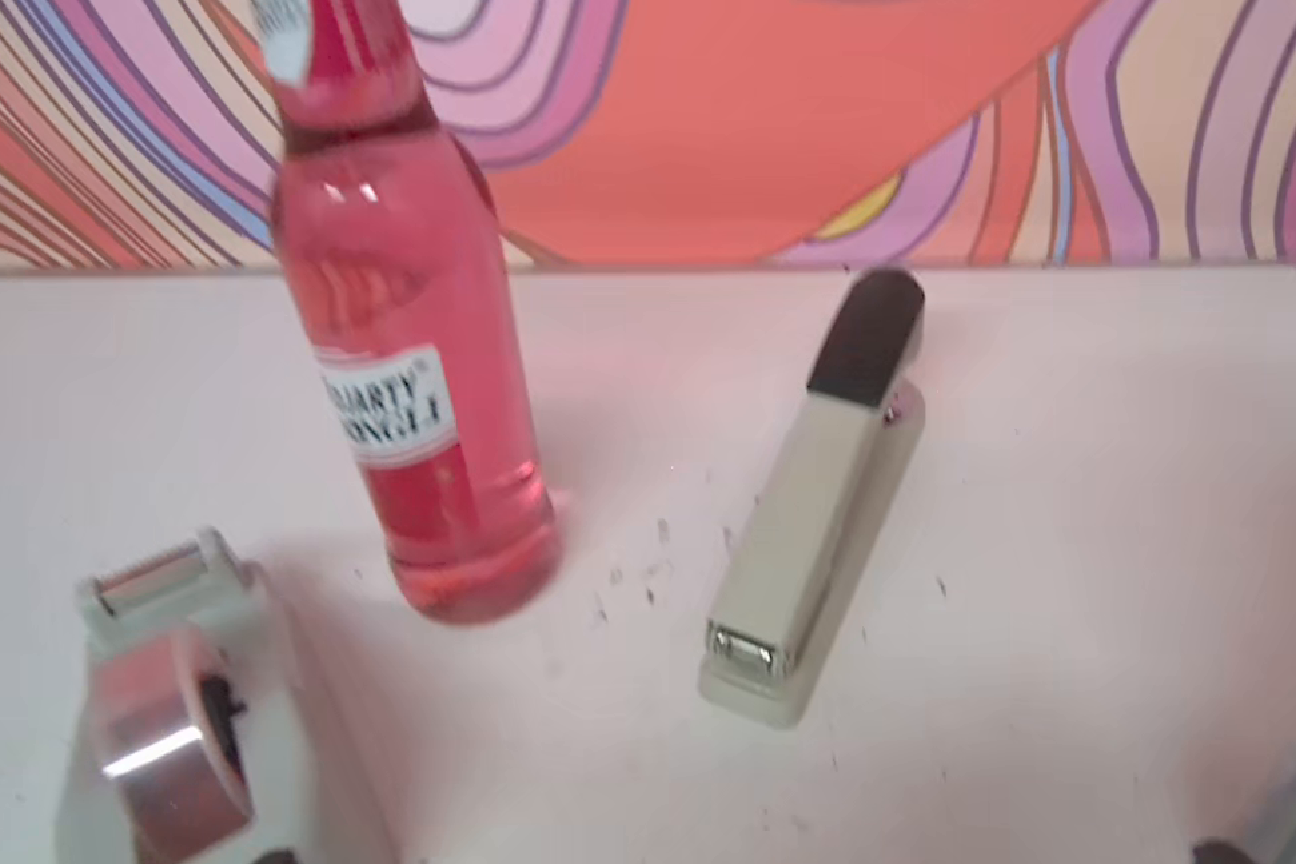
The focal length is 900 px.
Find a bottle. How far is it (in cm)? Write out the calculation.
Location: (383, 206)
Edges: (273, 233), (473, 163)
Apparent span = sqrt((473 - 273)^2 + (233 - 163)^2) = 212 px
Actual span ≈ 4.9 cm
Distance = focal length * actual span / apparent span = 900 * 4.9 / 212 = 20.8 cm
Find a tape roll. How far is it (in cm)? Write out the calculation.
Location: (160, 701)
Edges: (134, 645), (211, 847)
Apparent span = sqrt((211 - 134)^2 + (847 - 645)^2) = 216 px
Actual span ≈ 4.8 cm
Distance = focal length * actual span / apparent span = 900 * 4.8 / 216 = 20.0 cm
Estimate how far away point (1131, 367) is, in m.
0.397
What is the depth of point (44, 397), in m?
0.370
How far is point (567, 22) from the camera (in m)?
0.413
